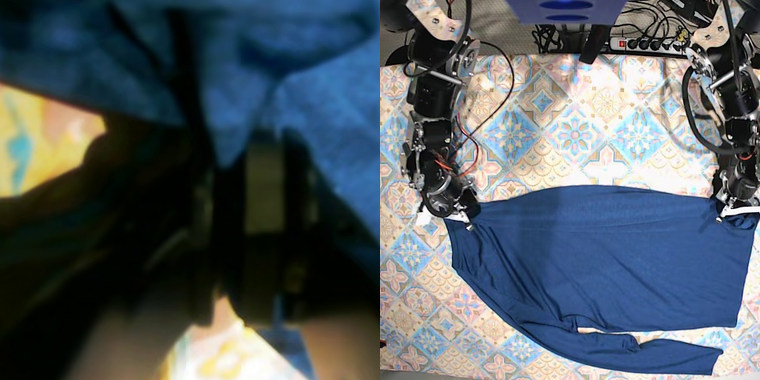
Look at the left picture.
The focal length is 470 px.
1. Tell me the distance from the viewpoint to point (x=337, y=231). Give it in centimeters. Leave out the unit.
8.5
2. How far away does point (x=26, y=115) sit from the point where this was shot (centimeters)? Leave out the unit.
11.0
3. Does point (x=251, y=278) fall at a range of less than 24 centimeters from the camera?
yes
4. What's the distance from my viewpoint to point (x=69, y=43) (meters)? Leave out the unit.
0.111
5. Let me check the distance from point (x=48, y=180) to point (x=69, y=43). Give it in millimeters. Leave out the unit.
32
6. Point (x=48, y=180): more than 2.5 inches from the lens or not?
yes
